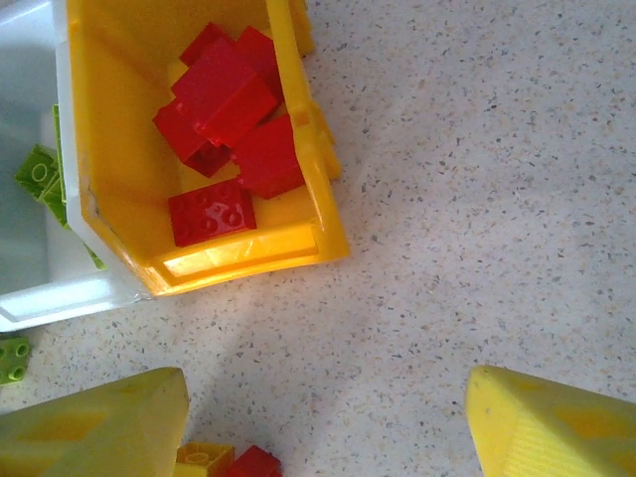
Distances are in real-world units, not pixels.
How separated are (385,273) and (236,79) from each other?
0.13 m

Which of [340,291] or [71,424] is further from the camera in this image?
[340,291]

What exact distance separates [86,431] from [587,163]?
0.799ft

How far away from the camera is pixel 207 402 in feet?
0.80

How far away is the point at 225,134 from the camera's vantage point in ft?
0.68

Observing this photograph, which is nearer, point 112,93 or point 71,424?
point 71,424

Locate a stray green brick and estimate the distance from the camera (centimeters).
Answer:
[12,358], 27.4 centimeters

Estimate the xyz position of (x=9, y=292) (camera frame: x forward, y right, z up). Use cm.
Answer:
(24.0, -19.4, -3.1)

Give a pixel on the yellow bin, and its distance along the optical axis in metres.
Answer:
(109, 100), 0.214 metres

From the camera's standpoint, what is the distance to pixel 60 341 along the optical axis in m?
0.28

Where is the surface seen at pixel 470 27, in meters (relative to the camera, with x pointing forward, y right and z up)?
(0.232, 0.091, 0.130)

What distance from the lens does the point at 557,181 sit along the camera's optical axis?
0.687 feet

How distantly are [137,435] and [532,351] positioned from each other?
19.7cm

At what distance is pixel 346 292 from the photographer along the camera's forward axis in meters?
0.23

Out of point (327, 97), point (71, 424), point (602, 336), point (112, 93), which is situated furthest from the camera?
point (327, 97)

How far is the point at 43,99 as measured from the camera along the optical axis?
0.955ft

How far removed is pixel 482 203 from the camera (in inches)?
8.59

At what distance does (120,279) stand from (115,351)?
0.08m

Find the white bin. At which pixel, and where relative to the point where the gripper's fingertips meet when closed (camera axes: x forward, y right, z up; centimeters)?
(60, 299), offset (14.3, -16.0, 0.0)

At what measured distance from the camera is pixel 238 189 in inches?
9.15
